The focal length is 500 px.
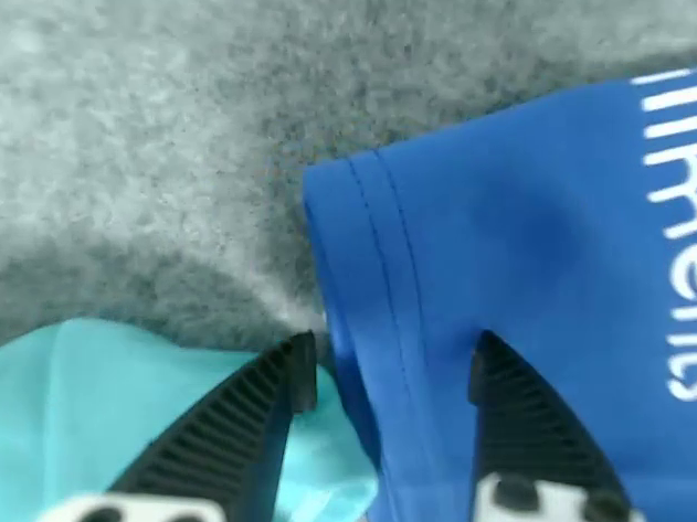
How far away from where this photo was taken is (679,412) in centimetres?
15.7

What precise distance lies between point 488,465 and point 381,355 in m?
0.065

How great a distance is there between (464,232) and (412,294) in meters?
0.023

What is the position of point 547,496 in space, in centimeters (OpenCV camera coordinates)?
(3.0, 3.5, 7.7)

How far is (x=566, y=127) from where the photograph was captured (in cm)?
14.4

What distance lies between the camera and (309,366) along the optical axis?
125 millimetres

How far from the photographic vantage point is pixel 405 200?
142mm

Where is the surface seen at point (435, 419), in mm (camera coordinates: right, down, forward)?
(26, 48, 153)

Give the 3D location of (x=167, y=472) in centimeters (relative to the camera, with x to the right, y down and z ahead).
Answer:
(-3.0, 3.6, 8.5)

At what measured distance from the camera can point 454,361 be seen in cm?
15.1

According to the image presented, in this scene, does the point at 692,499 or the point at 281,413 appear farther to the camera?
the point at 692,499

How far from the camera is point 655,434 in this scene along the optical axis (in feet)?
0.520

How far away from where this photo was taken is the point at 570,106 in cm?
14.3

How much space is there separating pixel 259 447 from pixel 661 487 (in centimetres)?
13.9

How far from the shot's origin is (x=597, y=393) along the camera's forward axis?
0.156 metres

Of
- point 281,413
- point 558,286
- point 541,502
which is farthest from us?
point 558,286

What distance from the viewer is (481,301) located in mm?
149

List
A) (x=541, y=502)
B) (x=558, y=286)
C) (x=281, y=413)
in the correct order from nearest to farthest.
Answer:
(x=541, y=502) < (x=281, y=413) < (x=558, y=286)

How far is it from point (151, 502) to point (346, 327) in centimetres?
8.1

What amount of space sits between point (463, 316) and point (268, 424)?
71mm

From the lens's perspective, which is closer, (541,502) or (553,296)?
(541,502)

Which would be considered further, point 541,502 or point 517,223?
point 517,223
